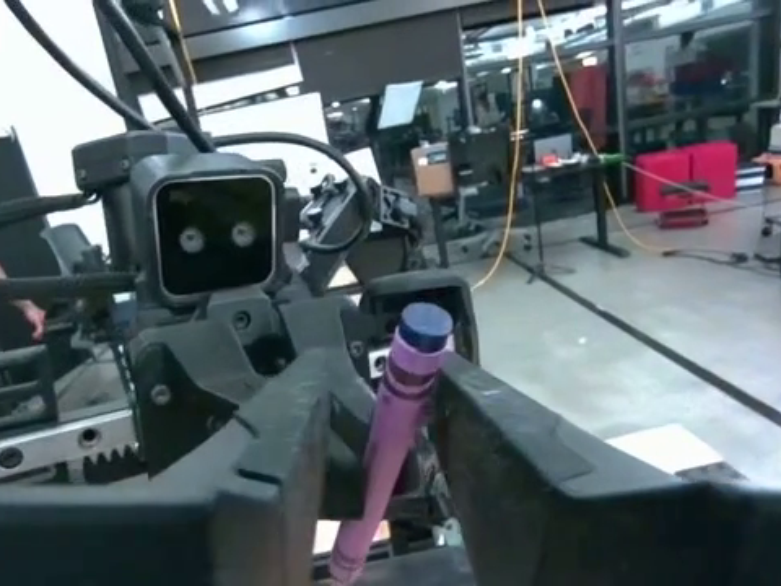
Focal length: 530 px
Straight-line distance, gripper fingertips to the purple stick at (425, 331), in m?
The distance from the fingertips to the purple stick at (425, 331) is 0.024 m.

